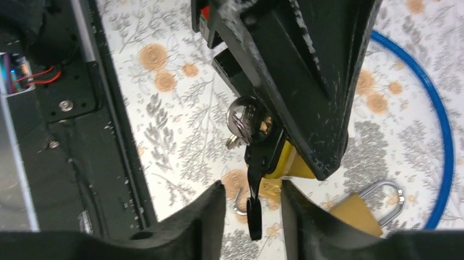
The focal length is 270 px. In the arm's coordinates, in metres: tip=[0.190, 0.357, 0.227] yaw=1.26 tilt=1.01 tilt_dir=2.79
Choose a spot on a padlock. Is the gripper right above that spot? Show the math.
Padlock: at (351, 210)
Spot straight below the gripper: (252, 184)
Offset right in the picture: about 0.143 m
Offset up in the picture: about -0.033 m
Picture right, in the arm's axes = (cos(yaw), sin(yaw)) = (cos(1.26), sin(1.26)) = (0.306, 0.952)
Picture up, in the arm's axes = (-sin(yaw), cos(yaw)) = (-0.952, 0.306)
Move = offset right * picture right + offset up * picture up = 0.143 * (0.306, 0.952) + (-0.033) * (-0.952, 0.306) = (0.075, 0.126) m
Goal = tip + move = (0.190, 0.357) + (0.075, 0.126) = (0.265, 0.483) m
Distance to move = sqrt(0.075^2 + 0.126^2) = 0.147 m
Lined up (within 0.02 m)? 0.147 >= 0.02, so no
